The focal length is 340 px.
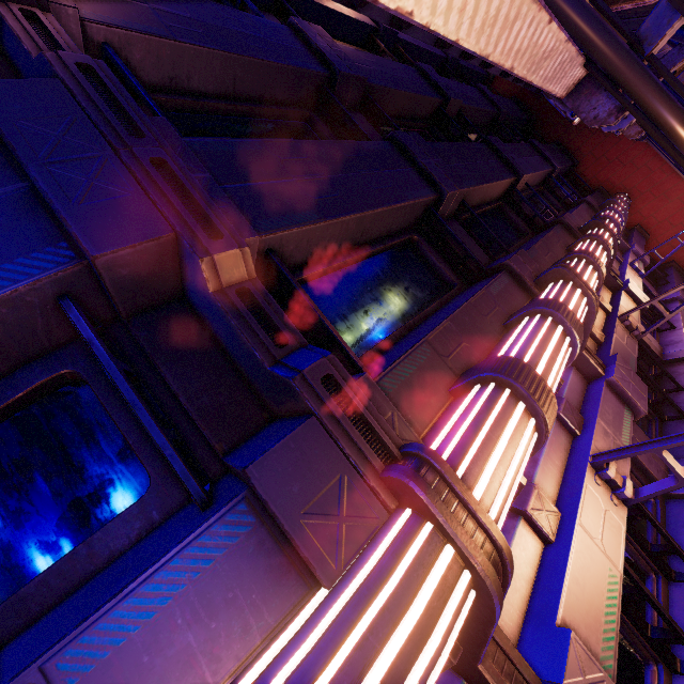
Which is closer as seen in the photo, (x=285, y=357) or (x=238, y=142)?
(x=285, y=357)

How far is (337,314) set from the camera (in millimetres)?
4223

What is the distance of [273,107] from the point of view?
5.66m

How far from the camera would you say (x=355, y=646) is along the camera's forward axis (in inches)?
60.1

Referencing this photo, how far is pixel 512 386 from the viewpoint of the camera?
2986 millimetres

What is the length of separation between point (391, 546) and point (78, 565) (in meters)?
1.89

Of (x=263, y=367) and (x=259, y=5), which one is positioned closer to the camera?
(x=263, y=367)

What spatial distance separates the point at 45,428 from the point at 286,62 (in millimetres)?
6099

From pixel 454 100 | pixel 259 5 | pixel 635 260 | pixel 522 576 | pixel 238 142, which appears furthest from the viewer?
pixel 635 260

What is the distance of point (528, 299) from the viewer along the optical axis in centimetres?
555

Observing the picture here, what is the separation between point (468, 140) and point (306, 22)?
5134 mm

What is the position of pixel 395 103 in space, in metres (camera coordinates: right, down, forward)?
(1.28, -5.66, 8.11)

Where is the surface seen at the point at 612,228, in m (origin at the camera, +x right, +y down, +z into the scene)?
(7.58, -3.19, 9.57)

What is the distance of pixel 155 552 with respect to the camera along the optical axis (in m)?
1.81

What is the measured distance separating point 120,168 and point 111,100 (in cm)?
77

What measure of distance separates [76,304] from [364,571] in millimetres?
2347

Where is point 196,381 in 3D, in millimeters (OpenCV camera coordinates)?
(-1046, 280, 2453)

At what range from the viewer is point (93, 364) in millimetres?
2396

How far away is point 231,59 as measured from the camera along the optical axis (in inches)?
189

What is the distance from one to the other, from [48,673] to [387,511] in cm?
172

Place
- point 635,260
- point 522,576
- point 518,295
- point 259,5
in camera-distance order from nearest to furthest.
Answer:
point 522,576 → point 518,295 → point 259,5 → point 635,260

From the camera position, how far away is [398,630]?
1594 millimetres
